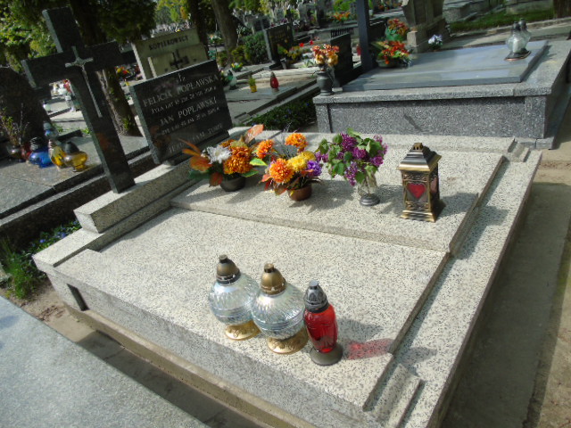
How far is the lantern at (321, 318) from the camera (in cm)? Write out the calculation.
Edge pixels: (313, 280), (329, 366)
True size ≈ 24.7 cm
Apparent size = √((329 - 313)² + (366 - 280)²) = 87 px
Focal length ≈ 410 px
Distance = focal length × true size / apparent size = 410 × 24.7 / 87 = 116.4 cm
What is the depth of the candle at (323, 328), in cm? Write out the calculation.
Edge pixels: (313, 280), (329, 365)
True size ≈ 24.7 cm
Apparent size = √((329 - 313)² + (365 - 280)²) = 86 px
Distance = focal length × true size / apparent size = 410 × 24.7 / 86 = 117.8 cm
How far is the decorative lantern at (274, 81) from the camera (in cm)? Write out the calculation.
Edge pixels: (272, 71), (275, 91)
True size ≈ 25.7 cm
Apparent size = √((275 - 272)² + (91 - 71)²) = 20 px
Distance = focal length × true size / apparent size = 410 × 25.7 / 20 = 526.9 cm
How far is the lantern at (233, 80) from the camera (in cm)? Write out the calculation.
Edge pixels: (230, 69), (233, 89)
True size ≈ 25.9 cm
Apparent size = √((233 - 230)² + (89 - 69)²) = 20 px
Distance = focal length × true size / apparent size = 410 × 25.9 / 20 = 531.0 cm
